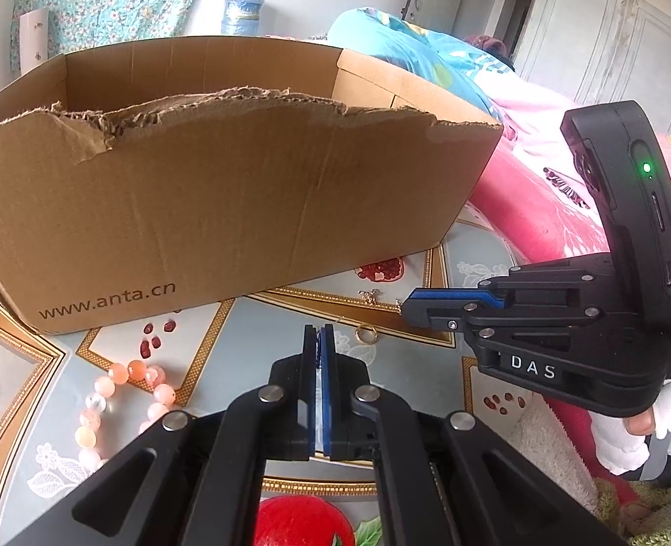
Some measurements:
Question: Checking: how far is the spot at pixel x=538, y=375 from my camera right now? A rough figure will do.
Answer: Approx. 88 mm.

Question: Checking: how far is the spot at pixel x=457, y=36 from my camera right now? A rough figure will do.
Answer: Approx. 2255 mm.

Question: Checking: how far is the spot at pixel x=175, y=31 from my camera right now? A rough figure will do.
Answer: Approx. 1273 mm.

Question: Checking: how far is the spot at pixel x=345, y=273 from my camera right now? A rough figure will do.
Answer: Approx. 198 mm.

